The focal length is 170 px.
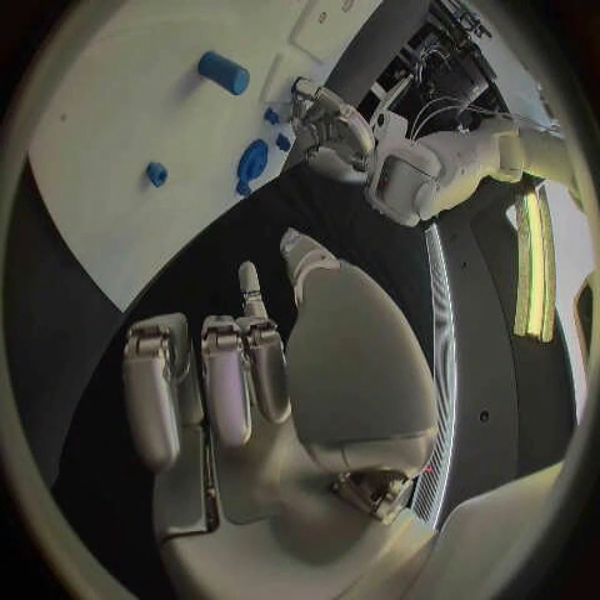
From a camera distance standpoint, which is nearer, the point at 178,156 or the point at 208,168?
the point at 178,156

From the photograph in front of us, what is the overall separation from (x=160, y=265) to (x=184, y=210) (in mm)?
71

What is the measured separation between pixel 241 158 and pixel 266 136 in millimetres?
54

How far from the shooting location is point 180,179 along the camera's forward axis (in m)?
0.131

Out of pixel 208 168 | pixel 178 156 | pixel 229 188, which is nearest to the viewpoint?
pixel 178 156

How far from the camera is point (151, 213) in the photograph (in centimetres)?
12.1

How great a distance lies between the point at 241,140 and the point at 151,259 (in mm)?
165

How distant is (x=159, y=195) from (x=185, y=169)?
34 millimetres

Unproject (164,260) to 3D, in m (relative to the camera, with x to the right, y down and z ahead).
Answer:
(-0.179, -0.044, 0.189)

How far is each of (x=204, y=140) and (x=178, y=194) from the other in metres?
0.053

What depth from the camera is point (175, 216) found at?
160 millimetres

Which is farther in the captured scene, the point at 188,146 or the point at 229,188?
the point at 229,188

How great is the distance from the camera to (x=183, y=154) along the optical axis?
11.2 cm

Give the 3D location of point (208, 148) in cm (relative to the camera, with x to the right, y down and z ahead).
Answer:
(-9.0, -12.7, 13.5)

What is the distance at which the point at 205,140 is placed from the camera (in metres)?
0.125

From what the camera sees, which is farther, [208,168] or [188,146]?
[208,168]

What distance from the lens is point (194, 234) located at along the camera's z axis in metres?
0.225

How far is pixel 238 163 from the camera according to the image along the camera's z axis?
205 mm

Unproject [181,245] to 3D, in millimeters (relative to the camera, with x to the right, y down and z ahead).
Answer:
(-166, -64, 211)

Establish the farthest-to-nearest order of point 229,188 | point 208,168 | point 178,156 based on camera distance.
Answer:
point 229,188 → point 208,168 → point 178,156

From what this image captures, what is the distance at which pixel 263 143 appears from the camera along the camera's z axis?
20.6 centimetres

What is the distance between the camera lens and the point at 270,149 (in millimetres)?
254

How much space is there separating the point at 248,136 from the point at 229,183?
0.211 feet
